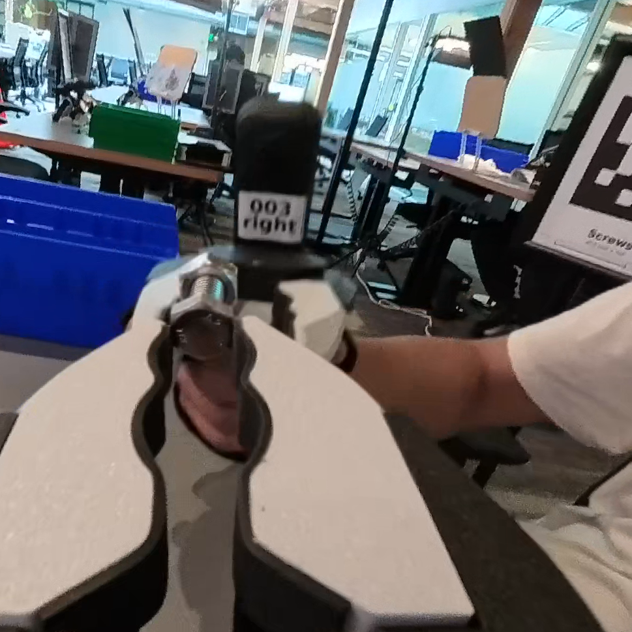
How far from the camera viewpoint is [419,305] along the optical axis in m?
3.415

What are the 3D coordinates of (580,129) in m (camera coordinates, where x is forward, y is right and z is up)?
(0.895, 0.361, 0.261)

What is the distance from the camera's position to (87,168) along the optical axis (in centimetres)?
172.5

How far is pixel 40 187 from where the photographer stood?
572mm

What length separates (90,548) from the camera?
0.205 ft

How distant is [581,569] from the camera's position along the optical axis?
0.434 m

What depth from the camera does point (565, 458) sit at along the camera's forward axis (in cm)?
215.7

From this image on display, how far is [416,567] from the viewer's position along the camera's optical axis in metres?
0.069

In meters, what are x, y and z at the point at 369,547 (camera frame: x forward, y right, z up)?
(0.071, 0.006, -0.031)

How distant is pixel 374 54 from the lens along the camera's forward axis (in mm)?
3593

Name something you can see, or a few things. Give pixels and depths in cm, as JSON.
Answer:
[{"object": "bolt", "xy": [201, 304], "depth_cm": 12.9}, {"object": "blue bin", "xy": [1, 253], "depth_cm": 40.0}]
